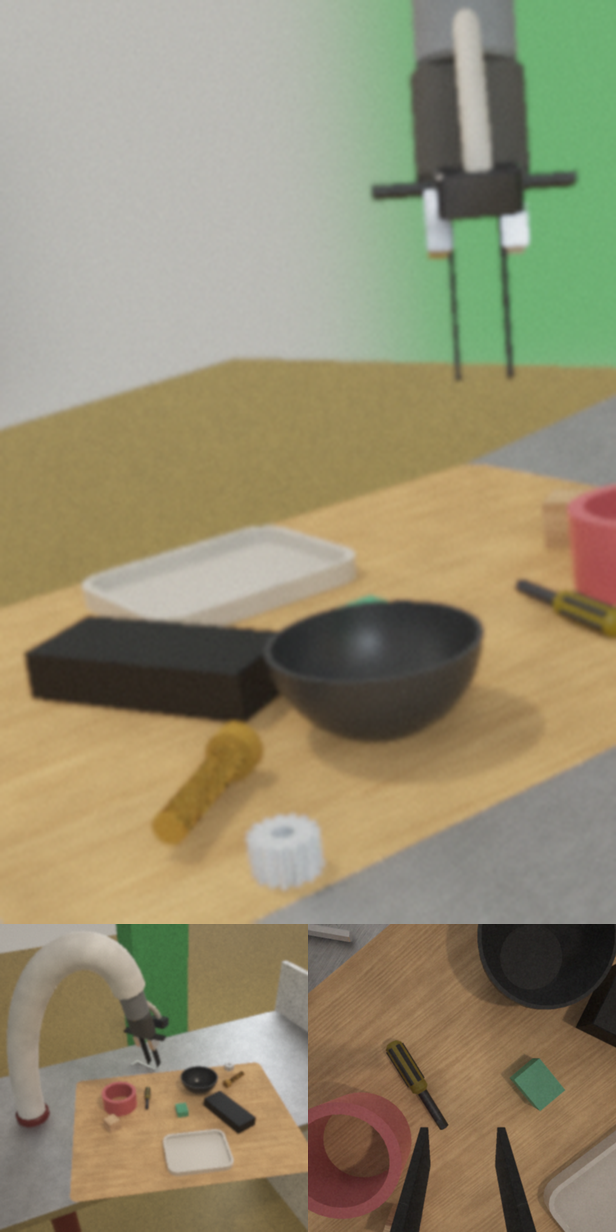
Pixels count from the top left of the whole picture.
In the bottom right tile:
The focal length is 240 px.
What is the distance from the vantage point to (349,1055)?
0.226 metres

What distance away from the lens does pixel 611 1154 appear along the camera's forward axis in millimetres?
245

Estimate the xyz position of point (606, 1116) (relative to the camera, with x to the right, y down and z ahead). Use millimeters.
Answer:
(146, 38, 244)

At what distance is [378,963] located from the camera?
22.0cm

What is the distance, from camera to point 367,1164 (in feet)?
0.779

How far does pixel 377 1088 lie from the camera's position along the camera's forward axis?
0.757 feet

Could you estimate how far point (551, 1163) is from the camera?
246 millimetres

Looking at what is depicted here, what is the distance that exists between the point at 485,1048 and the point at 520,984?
0.066 metres

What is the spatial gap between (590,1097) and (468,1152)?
133mm

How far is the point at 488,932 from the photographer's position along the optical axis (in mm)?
199

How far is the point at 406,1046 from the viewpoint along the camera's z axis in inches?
8.98

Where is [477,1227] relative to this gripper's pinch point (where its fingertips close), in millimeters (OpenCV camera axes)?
(16, 128, 156)

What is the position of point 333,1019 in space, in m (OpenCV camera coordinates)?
(-0.119, -0.054, 0.223)

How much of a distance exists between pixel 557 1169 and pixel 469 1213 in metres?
0.100

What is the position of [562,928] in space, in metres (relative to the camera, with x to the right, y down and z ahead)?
(0.089, -0.133, 0.215)

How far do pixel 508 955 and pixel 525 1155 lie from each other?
193mm

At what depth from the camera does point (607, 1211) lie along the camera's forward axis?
25.1 cm

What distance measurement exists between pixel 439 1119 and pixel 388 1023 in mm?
102

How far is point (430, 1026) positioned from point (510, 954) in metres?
0.099

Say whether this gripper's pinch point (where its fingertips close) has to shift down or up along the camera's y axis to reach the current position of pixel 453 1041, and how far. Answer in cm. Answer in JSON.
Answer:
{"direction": "up", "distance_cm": 6.1}
